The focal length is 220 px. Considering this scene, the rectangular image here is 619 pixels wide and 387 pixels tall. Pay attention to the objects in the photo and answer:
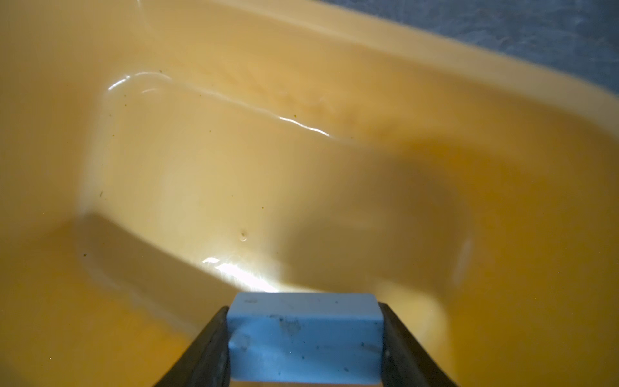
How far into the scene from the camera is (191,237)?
0.13 m

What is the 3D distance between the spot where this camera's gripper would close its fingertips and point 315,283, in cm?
2.3

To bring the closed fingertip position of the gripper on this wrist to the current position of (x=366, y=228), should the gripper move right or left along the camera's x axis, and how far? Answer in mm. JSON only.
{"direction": "right", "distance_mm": 32}

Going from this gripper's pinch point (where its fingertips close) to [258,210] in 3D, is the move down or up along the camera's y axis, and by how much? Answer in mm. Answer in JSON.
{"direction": "up", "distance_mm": 41}

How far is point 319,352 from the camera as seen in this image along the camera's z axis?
7.9 centimetres

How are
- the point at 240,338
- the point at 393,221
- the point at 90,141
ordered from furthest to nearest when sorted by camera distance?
the point at 90,141, the point at 393,221, the point at 240,338

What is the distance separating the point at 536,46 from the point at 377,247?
107 mm

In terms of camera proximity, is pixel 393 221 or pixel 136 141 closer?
pixel 393 221

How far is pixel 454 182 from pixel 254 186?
9.8 cm

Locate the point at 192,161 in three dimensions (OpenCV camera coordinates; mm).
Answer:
(-63, -16, 124)

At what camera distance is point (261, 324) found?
0.265ft

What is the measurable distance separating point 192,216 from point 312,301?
3.34 inches

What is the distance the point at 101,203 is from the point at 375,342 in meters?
0.17

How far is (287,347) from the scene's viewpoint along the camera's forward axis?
0.08 metres

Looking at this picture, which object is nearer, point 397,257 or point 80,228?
point 397,257

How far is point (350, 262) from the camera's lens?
0.371 ft

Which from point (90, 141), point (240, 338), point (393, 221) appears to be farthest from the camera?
point (90, 141)

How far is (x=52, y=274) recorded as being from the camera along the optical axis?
0.412 feet

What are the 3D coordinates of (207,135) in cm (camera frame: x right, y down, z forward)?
(-5.3, -2.9, 12.0)

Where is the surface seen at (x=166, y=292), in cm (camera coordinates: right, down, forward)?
(-8.7, 5.9, 13.8)

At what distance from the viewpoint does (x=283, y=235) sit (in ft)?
0.39

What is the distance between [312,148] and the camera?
11.0 cm

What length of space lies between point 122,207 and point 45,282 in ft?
0.17

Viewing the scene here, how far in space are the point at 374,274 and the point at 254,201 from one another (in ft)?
0.24

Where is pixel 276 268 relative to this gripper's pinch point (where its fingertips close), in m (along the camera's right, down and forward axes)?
(-0.015, -0.011, 0.026)

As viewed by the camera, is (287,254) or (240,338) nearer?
(240,338)

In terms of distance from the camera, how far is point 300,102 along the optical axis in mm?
101
